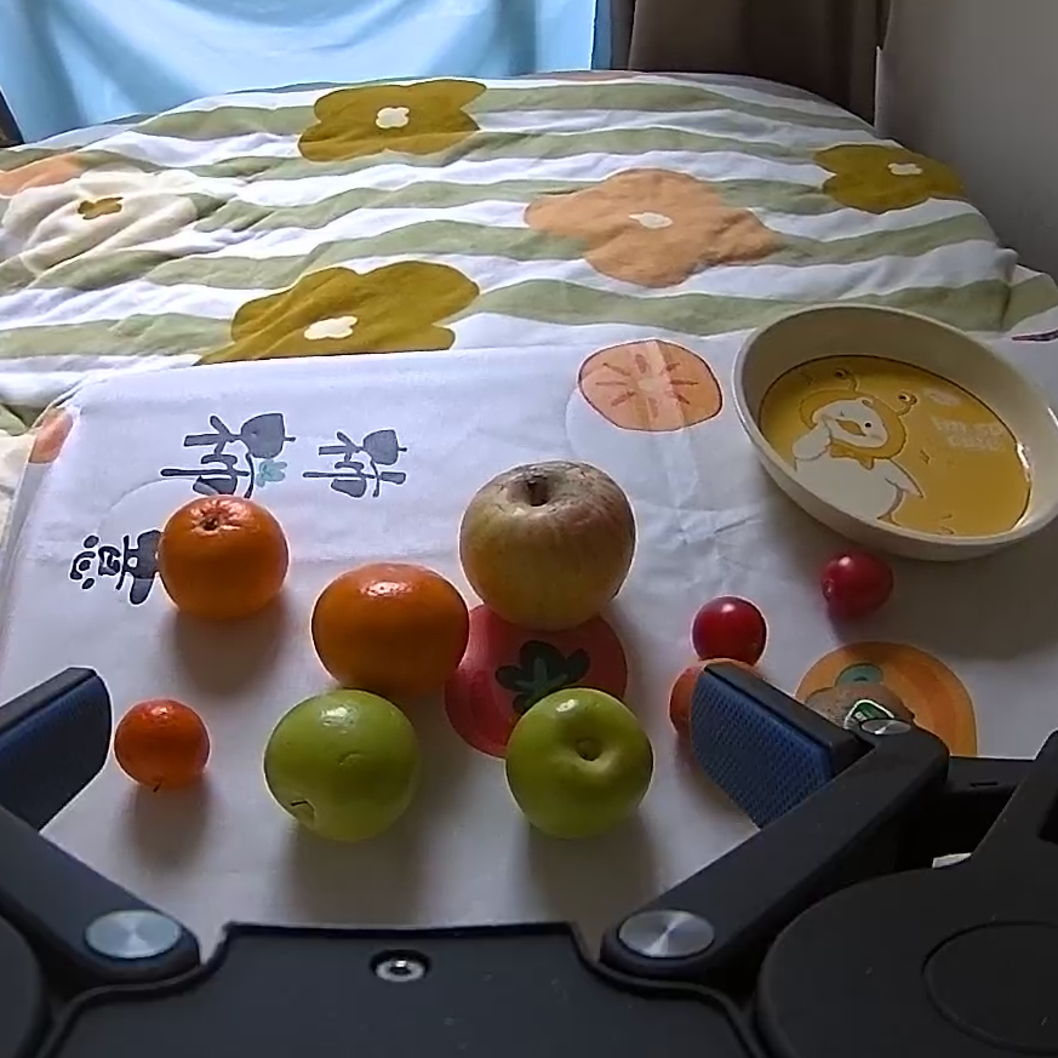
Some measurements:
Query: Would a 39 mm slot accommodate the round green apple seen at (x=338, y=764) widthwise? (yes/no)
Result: No.
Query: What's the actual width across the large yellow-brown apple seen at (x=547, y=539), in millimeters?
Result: Somewhere near 71 mm.
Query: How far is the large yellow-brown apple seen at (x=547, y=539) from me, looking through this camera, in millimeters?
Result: I'd say 350 mm.
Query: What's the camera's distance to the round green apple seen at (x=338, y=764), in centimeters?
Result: Roughly 29.9 cm from the viewpoint.
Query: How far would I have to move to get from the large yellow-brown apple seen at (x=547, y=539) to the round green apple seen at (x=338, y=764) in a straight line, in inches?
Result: Estimated: 4.7 in.
